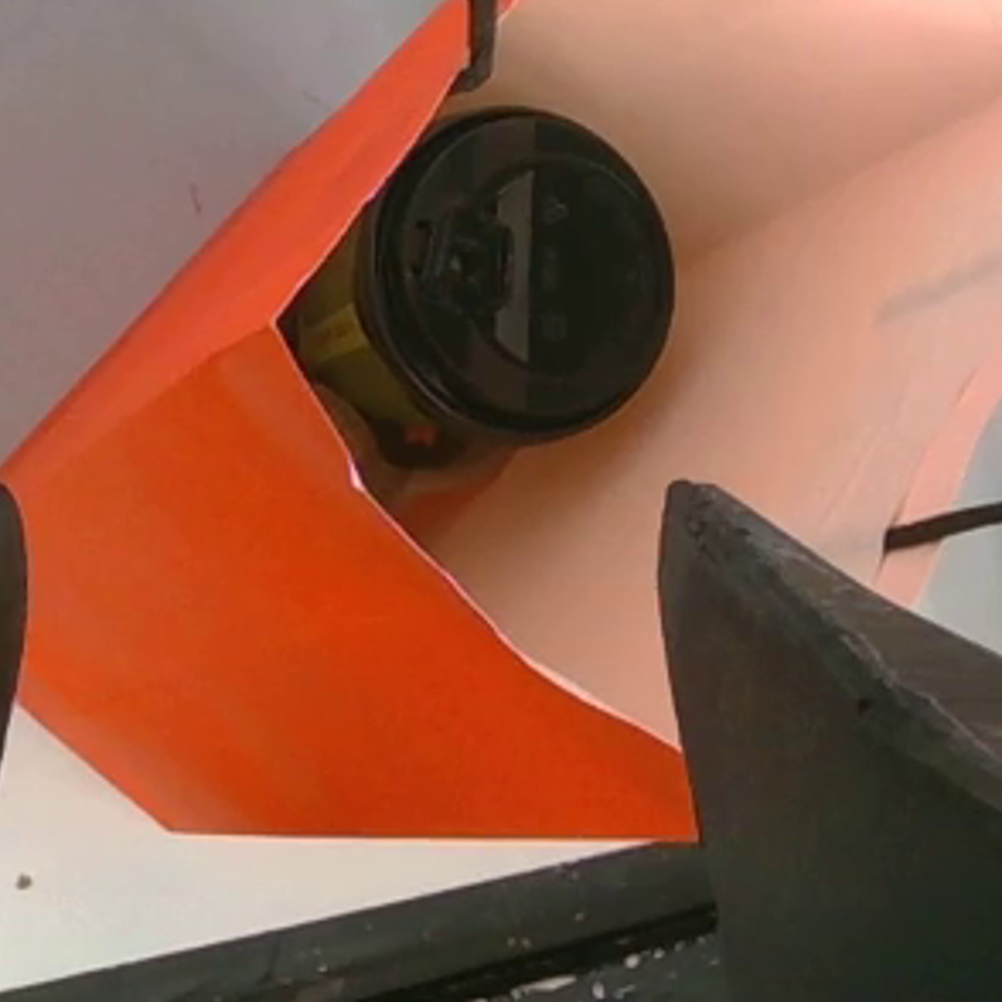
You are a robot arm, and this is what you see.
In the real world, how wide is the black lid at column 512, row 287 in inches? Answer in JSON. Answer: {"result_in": 3.3}
